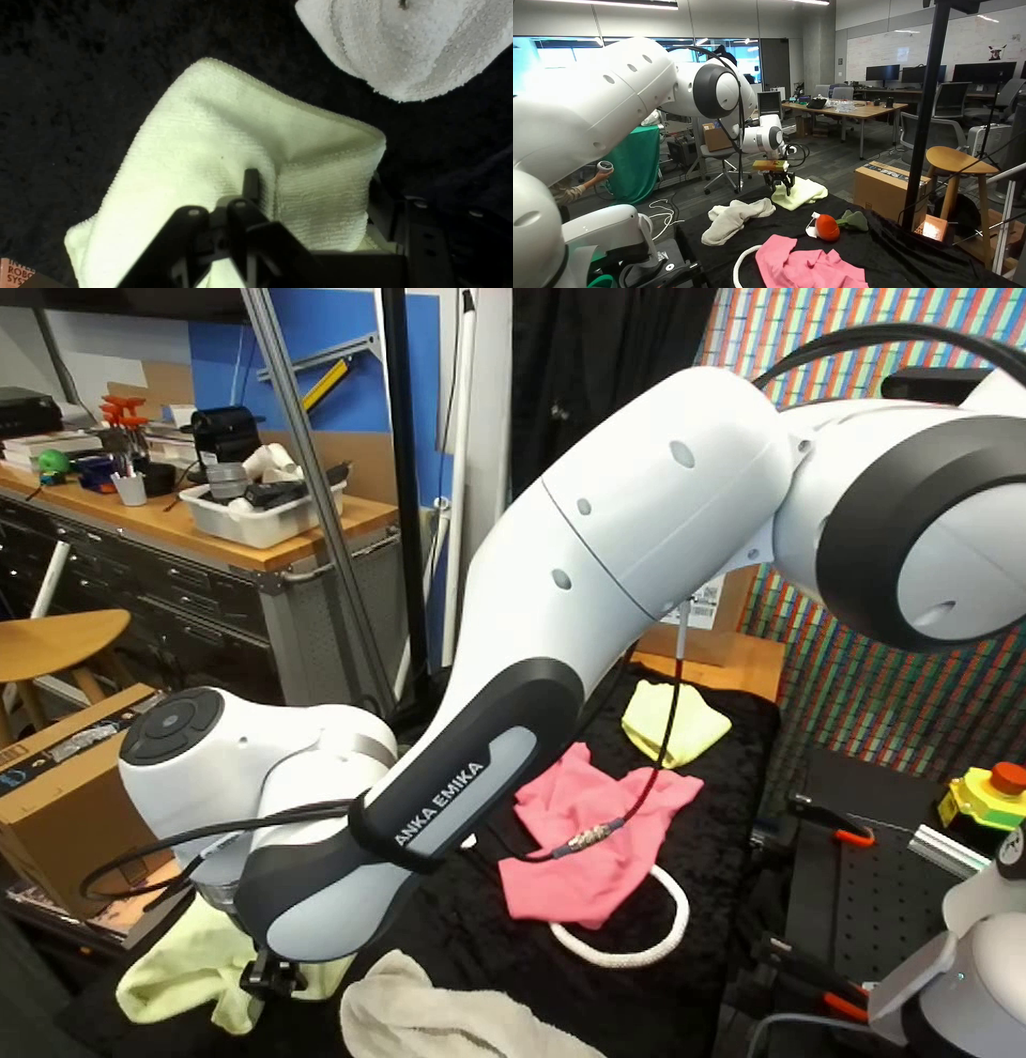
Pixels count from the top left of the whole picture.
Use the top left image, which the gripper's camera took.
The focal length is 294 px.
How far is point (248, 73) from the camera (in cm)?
18.0
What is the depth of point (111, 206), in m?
0.180
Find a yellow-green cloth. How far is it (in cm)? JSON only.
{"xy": [189, 159], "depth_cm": 16.9}
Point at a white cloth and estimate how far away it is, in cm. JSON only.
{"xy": [409, 50], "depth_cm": 13.1}
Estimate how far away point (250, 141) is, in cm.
16.0
